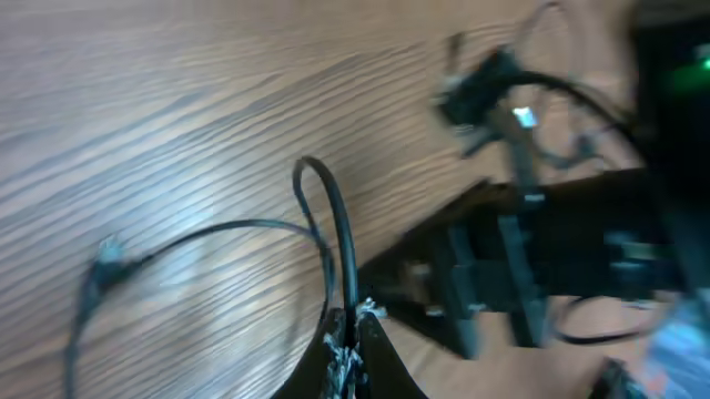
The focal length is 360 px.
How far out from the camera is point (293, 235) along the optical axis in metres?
0.292

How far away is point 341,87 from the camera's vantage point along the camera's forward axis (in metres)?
0.342

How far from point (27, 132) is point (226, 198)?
0.123 meters

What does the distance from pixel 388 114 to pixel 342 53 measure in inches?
2.93

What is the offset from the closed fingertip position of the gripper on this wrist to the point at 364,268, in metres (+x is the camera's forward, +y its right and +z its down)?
(0.110, 0.006, 0.005)

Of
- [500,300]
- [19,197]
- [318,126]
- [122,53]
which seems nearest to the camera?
[500,300]

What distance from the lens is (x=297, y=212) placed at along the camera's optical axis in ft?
0.976

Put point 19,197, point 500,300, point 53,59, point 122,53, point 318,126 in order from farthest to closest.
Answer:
point 318,126 > point 122,53 > point 53,59 > point 19,197 > point 500,300

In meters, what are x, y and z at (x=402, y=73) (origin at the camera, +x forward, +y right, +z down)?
(0.386, 0.049, -0.136)

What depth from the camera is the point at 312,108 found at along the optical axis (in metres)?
0.321

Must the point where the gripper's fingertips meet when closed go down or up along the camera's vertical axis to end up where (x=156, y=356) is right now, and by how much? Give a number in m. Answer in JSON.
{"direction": "down", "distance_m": 0.067}

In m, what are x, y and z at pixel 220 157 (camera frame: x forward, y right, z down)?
(0.273, -0.103, -0.032)

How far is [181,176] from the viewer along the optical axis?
257 mm

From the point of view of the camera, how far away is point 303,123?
315 millimetres

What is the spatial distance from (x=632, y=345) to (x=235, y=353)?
0.588 metres

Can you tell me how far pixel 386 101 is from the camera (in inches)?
14.47

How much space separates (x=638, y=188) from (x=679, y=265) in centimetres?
3.3

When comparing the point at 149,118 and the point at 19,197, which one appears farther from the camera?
the point at 149,118

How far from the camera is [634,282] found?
0.490 feet

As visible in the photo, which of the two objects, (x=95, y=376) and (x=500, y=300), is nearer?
(x=500, y=300)

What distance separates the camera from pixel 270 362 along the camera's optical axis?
0.266 metres

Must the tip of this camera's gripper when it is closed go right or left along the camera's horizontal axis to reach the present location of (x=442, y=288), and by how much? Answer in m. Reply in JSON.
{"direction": "right", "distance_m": 0.040}

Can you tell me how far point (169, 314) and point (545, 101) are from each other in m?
0.543

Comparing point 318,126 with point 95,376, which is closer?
point 95,376

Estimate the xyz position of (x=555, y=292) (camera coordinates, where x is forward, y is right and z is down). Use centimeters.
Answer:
(16.8, 9.4, 4.3)

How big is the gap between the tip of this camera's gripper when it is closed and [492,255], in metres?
0.087

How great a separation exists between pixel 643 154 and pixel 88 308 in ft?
0.986
